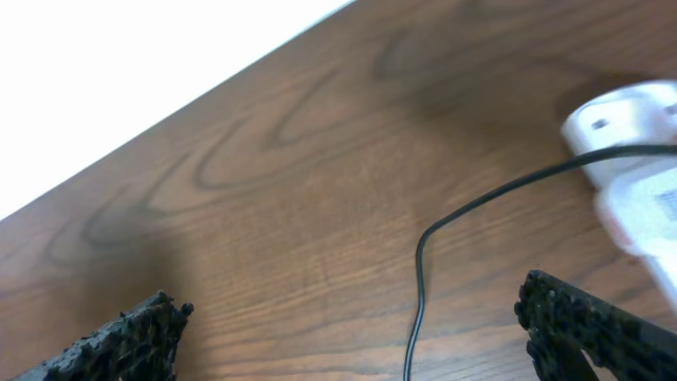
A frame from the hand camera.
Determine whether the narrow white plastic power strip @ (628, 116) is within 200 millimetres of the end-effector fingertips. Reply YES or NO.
NO
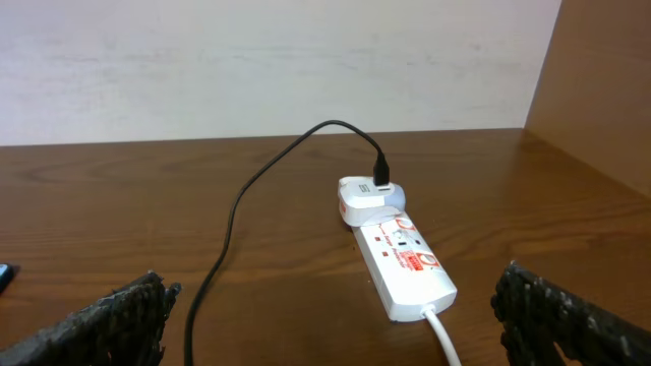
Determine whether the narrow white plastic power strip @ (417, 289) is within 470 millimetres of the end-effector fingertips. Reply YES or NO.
YES
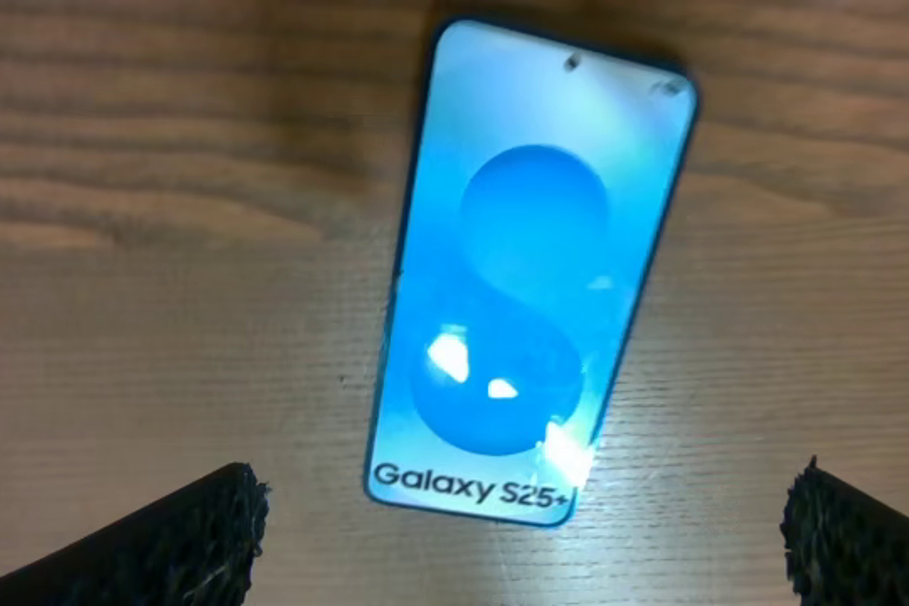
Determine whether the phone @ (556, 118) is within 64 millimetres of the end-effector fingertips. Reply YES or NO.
NO
